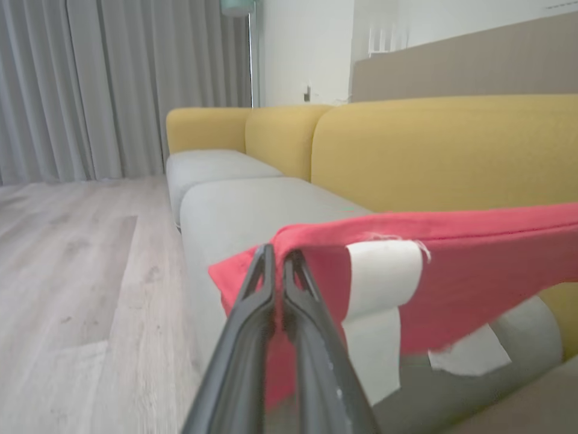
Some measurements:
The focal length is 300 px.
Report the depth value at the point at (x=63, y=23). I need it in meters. 2.41 m.
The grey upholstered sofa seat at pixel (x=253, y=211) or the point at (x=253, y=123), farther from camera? The point at (x=253, y=123).
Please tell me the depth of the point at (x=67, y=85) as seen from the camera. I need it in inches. 100 in.
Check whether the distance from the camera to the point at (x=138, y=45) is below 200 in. Yep.
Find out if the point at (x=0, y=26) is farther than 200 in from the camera Nope.
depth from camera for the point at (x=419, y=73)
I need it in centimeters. 118 cm.
